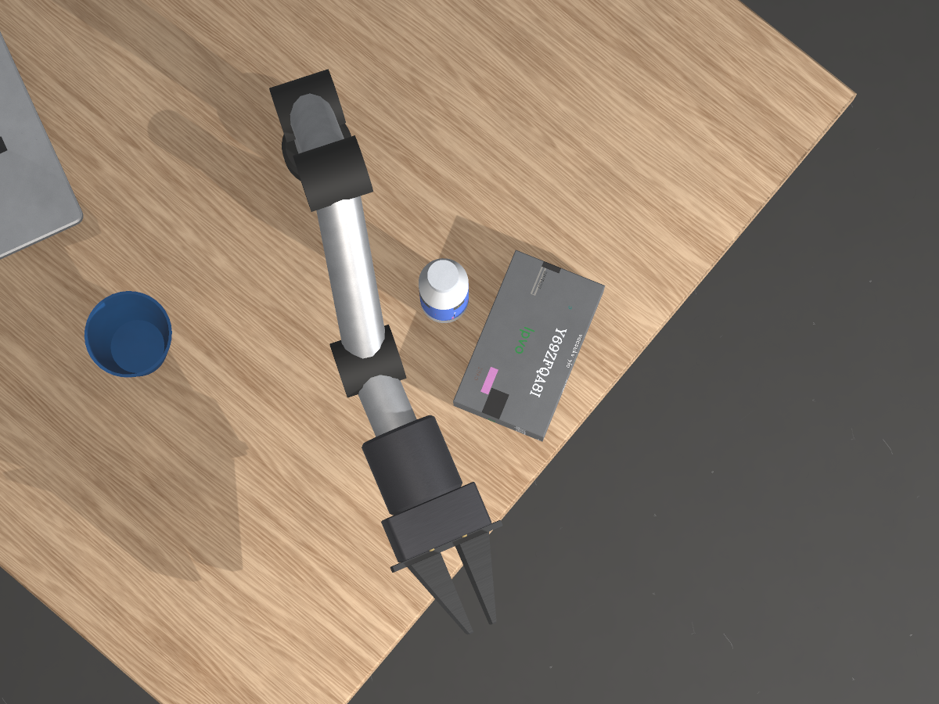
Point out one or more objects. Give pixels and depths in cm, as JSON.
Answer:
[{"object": "cup", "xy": [128, 334], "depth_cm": 268.3}, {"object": "bottle", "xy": [444, 290], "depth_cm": 256.4}]

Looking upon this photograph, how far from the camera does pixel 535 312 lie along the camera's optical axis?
2.653 m

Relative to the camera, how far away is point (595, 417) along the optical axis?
3357 mm

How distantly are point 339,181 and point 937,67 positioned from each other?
1283mm

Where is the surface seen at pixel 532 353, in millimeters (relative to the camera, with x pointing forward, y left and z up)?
(2646, -62, -1)

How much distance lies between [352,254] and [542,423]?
31.2cm

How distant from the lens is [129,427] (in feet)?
8.767

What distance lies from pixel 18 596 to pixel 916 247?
1213mm

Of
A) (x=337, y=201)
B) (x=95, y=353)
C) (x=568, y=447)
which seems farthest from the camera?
(x=568, y=447)

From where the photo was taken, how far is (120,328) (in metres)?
2.684

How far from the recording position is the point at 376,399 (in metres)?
2.500

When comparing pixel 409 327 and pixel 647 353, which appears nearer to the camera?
pixel 409 327

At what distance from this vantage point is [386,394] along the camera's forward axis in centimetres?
250.0

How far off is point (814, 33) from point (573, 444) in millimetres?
619

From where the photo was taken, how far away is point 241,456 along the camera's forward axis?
266.7 cm

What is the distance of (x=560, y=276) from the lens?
2.659 metres

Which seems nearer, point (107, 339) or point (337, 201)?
point (337, 201)

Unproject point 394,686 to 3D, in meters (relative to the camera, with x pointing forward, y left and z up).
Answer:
(3.303, 0.092, -0.414)
